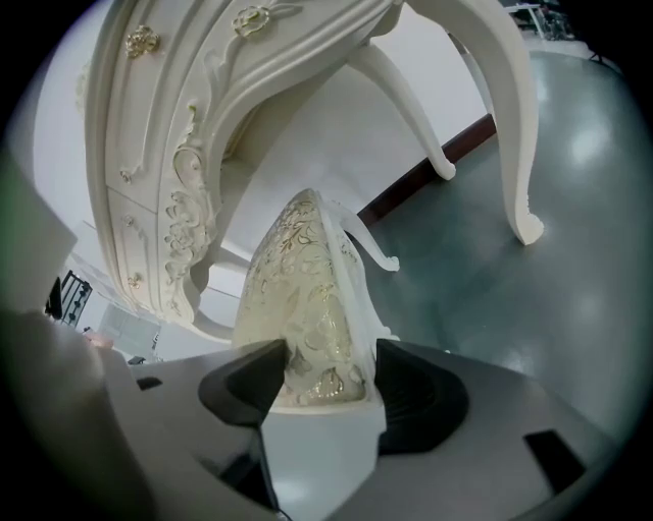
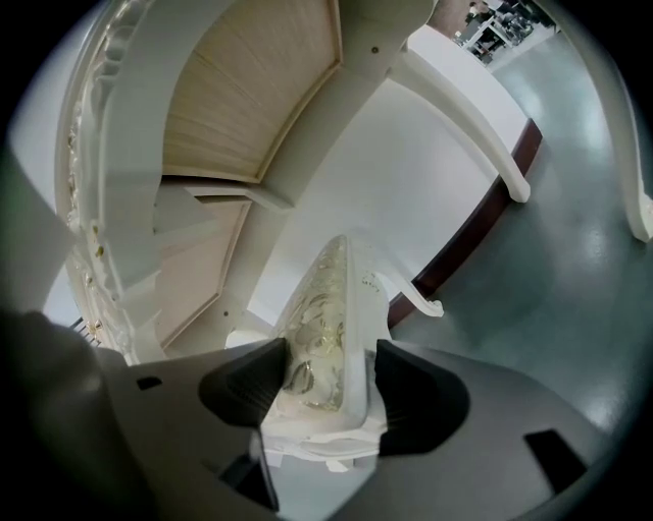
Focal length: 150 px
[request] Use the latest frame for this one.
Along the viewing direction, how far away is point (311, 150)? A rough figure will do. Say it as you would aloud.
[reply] Two hundred eighty-eight millimetres
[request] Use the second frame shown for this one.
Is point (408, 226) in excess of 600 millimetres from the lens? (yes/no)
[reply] No
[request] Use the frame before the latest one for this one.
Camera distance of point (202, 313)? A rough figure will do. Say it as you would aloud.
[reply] Four hundred forty-four millimetres
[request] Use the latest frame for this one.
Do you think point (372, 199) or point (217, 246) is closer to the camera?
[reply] Point (217, 246)
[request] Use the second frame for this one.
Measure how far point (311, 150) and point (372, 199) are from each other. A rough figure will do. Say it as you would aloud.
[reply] Two hundred millimetres
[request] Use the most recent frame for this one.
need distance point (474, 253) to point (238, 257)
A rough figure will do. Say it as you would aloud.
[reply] Seven hundred thirty-eight millimetres
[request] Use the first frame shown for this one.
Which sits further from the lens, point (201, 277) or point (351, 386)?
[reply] Point (201, 277)
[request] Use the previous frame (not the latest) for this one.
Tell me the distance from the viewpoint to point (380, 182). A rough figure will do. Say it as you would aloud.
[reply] Five hundred sixty millimetres
